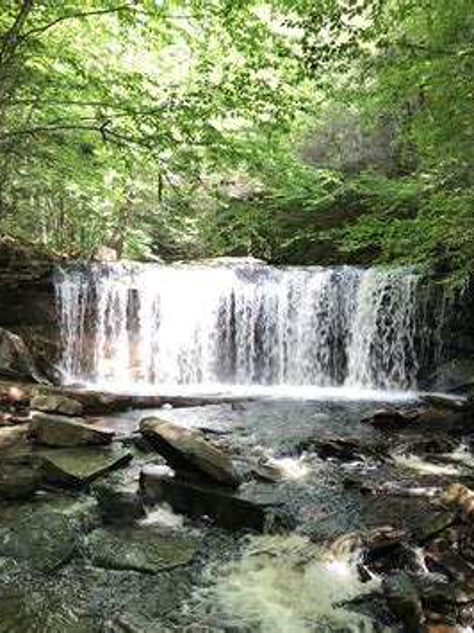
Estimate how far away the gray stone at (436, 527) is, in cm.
531.2
